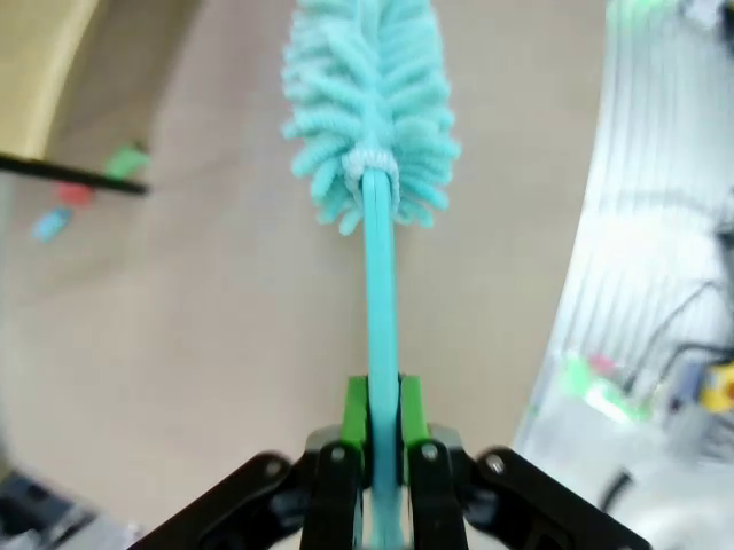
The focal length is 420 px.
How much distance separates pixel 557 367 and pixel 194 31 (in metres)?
0.59

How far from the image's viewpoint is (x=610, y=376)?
0.51 metres

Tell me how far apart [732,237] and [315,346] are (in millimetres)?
642

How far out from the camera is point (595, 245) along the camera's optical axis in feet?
1.67

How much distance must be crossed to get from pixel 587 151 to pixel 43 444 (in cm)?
70.0

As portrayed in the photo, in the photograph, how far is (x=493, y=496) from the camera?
3.60 inches

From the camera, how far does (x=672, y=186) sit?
1.660 feet

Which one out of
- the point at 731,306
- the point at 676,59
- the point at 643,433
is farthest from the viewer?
the point at 731,306

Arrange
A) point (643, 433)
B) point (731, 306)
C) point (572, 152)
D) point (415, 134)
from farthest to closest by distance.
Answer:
1. point (731, 306)
2. point (643, 433)
3. point (572, 152)
4. point (415, 134)

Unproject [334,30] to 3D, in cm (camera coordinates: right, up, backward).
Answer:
(-1.3, 8.8, -12.6)

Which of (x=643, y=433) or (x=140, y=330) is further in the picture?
(x=643, y=433)

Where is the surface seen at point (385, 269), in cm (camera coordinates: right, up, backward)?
(0.4, 0.4, -13.1)

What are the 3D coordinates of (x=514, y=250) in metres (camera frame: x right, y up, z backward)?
(0.128, 0.029, -0.362)

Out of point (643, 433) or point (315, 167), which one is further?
point (643, 433)

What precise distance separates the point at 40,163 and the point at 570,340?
1.947 ft

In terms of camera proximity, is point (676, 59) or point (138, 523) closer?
point (138, 523)

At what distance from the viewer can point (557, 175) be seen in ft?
1.17

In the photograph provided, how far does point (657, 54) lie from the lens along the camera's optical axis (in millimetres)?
487

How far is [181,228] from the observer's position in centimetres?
34.8

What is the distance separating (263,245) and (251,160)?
76mm

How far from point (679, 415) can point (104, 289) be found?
32.59 inches

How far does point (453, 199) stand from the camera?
1.164ft

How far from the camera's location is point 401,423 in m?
0.12
